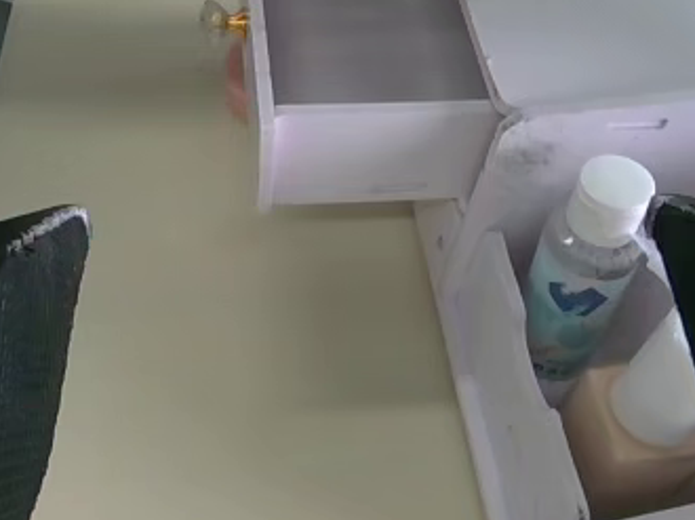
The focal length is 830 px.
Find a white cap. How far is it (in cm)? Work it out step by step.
Pixel: (609, 205)
Opposite edges: (593, 242), (627, 158)
Size in pixels = sqrt((627 - 593)^2 + (242 - 158)^2) = 91 px
True size: about 2.8 cm
Depth = focal length * true size / size in pixels = 830 * 2.8 / 91 = 25.5 cm
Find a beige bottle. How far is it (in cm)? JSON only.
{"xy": [632, 415], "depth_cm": 24.1}
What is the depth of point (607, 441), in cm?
24.7
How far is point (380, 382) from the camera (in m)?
0.325
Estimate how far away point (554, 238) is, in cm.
27.3
